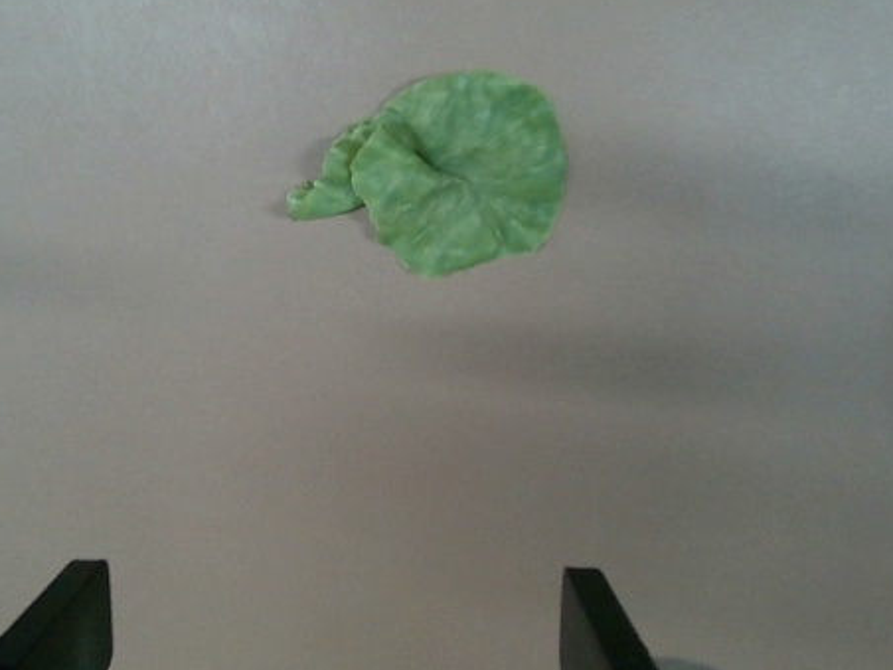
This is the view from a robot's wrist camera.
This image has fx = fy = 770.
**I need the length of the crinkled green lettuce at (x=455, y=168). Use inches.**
5.8 in or so.

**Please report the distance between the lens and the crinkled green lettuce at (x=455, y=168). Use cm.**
The crinkled green lettuce at (x=455, y=168) sits about 40.5 cm away.

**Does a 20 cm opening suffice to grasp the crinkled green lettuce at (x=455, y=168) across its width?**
Yes

